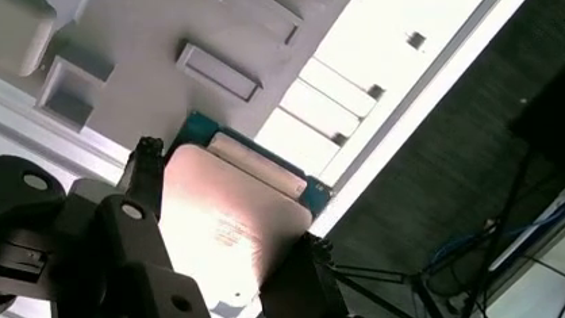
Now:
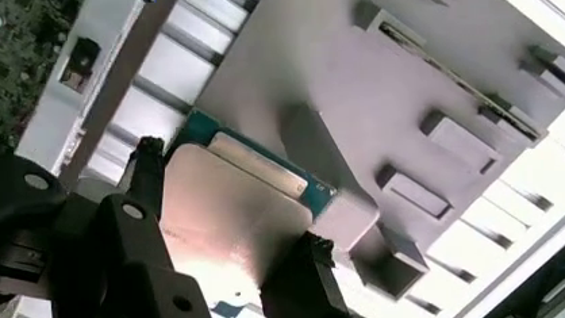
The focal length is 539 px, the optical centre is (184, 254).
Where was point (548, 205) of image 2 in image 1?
[379, 91]
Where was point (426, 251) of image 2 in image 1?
hidden
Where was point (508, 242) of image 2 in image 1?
[343, 139]
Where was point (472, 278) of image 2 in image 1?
hidden
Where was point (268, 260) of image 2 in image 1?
moved
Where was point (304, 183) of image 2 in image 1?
moved
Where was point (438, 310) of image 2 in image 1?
hidden
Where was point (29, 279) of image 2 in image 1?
on the gripper
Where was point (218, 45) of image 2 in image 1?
out of view
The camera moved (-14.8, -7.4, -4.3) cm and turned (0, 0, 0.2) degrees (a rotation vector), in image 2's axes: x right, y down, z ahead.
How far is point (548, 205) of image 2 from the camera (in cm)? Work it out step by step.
Same point in image 1: (379, 91)
Lens distortion: small
With the camera's turn undone = (379, 91) rotated by (0, 0, -0.2) degrees = (378, 90)
Parallax in x = 378 − 548 = -170 px
Pixels from centre = 378 − 184 = 194 px
Depth = (focal length × move right − pixels from centre × move ahead) ÷ parallax = (539 × (-14.8) − 194 × (-4.3)) ÷ (-170) = (-7977.2 − (-834.2)) ÷ (-170) = -7143 ÷ (-170) = 42.0 cm
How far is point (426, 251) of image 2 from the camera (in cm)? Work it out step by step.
Same point in image 1: hidden, so can't triangulate
Depth by eye ≈ 42.8 cm
